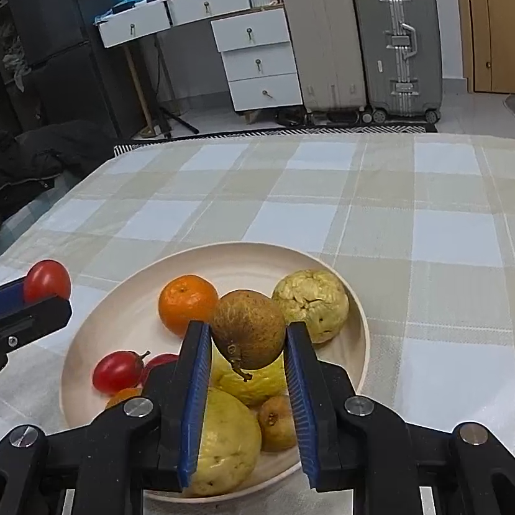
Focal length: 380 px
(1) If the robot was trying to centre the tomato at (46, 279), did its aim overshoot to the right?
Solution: yes
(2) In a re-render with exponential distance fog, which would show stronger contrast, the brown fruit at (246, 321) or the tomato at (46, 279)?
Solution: the brown fruit
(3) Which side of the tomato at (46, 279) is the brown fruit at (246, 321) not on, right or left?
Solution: left
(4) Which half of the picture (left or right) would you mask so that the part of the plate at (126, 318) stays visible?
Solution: right
